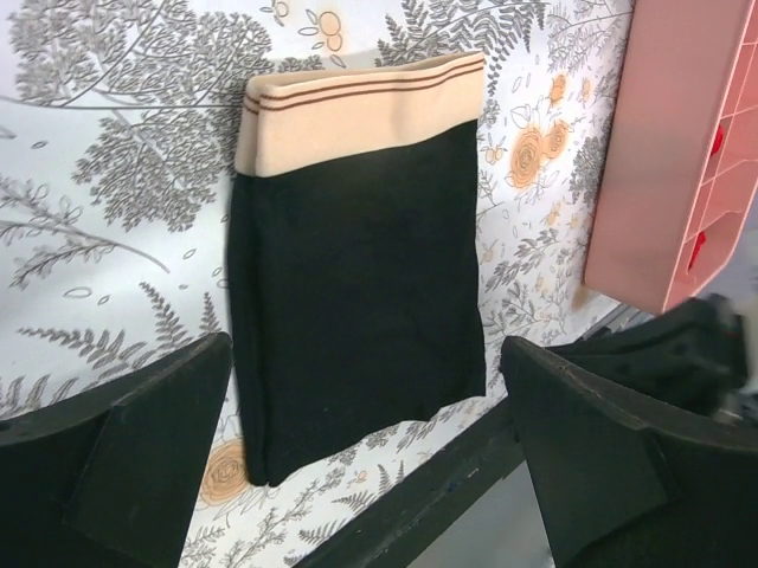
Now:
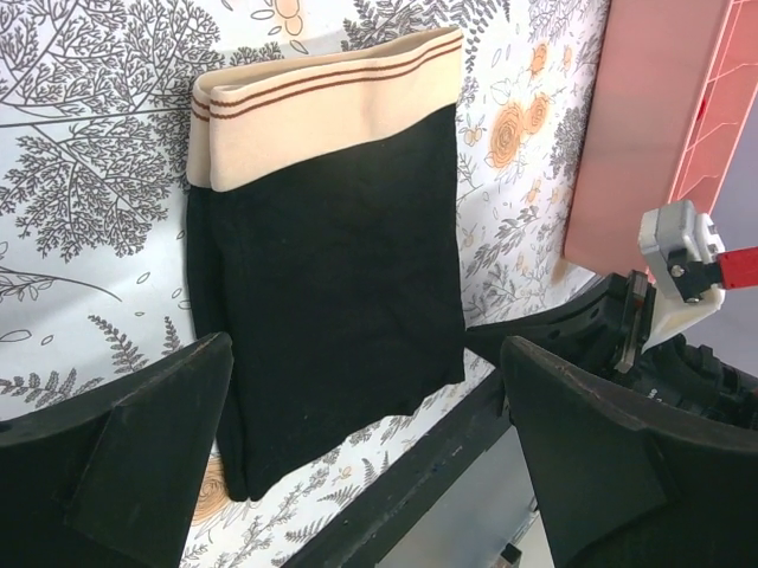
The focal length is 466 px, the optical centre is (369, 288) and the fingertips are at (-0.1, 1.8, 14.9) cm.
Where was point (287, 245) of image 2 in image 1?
[318, 237]
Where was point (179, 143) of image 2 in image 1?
[230, 136]
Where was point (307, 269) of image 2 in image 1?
[335, 261]
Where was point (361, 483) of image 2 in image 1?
[376, 491]
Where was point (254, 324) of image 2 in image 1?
[283, 309]
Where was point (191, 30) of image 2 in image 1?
[247, 40]
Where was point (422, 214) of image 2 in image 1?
[443, 221]
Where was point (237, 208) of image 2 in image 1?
[276, 196]
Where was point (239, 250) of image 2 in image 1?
[275, 236]
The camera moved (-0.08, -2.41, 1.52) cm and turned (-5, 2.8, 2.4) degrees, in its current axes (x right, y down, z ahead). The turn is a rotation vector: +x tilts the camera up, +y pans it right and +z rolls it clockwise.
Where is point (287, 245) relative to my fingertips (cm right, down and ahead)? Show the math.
Same point in image 1: (318, 237)
Lens distortion: small
With the camera's turn undone = (318, 237) rotated by (5, -2.8, -2.4) degrees = (291, 198)
Shift in y = 198 - 245 = -47 px
Pixels from centre = 198 - 288 = -90 px
Depth = (focal length × move down - pixels from centre × move ahead) / shift = (466 × (-2.41) - (-90) × 1.52) / (-47) = (-1123.06 - (-136.8)) / (-47) = -986.26 / (-47) = 21.0 cm
Right of the camera = (x - centre x) × depth / focal length = (287 - 369) × 21.0 / 466 = -3.7 cm
Down from the camera = (y - centre y) × depth / focal length = (245 - 288) × 21.0 / 466 = -1.9 cm
From the fingertips = (right, down, depth) - fingertips = (-3.7, -1.9, 21.0) - (-0.1, 1.8, 14.9) = (-3.6, -3.7, 6.1) cm
Between the fingers? no
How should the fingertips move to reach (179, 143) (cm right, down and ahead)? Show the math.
Same point in image 1: (230, 136)
Lens distortion: small
With the camera's turn undone = (230, 136) rotated by (5, -2.8, -2.4) degrees = (192, 93)
Shift in y = 93 - 143 = -50 px
Pixels from centre = 93 - 288 = -195 px
Depth = (focal length × move down - pixels from centre × move ahead) / shift = (466 × (-2.41) - (-195) × 1.52) / (-50) = (-1123.06 - (-296.4)) / (-50) = -826.66 / (-50) = 16.5 cm
Right of the camera = (x - centre x) × depth / focal length = (179 - 369) × 16.5 / 466 = -6.7 cm
Down from the camera = (y - centre y) × depth / focal length = (143 - 288) × 16.5 / 466 = -5.1 cm
From the fingertips = (right, down, depth) - fingertips = (-6.7, -5.1, 16.5) - (-0.1, 1.8, 14.9) = (-6.6, -6.9, 1.6) cm
Between the fingers? no
